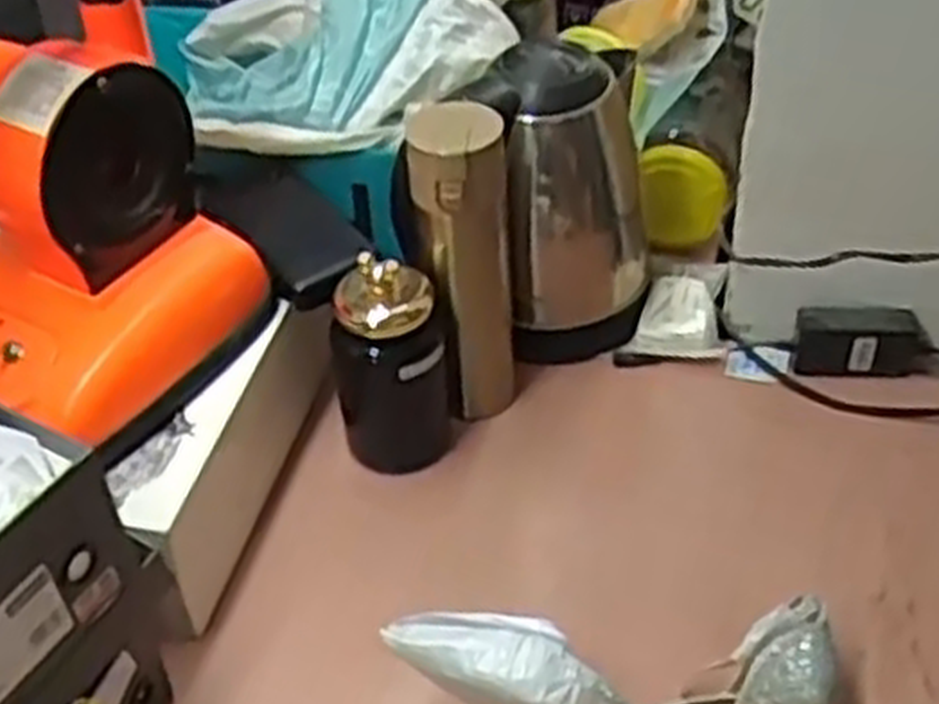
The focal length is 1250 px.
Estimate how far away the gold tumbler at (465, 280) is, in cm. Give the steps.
Opposite edges: (451, 101), (472, 422)
Physical span ≈ 22.7 cm
Span in pixels = √((472 - 451)² + (422 - 101)²) = 322 px
Depth = focal length × physical span / span in pixels = 1250 × 22.7 / 322 = 88.1 cm
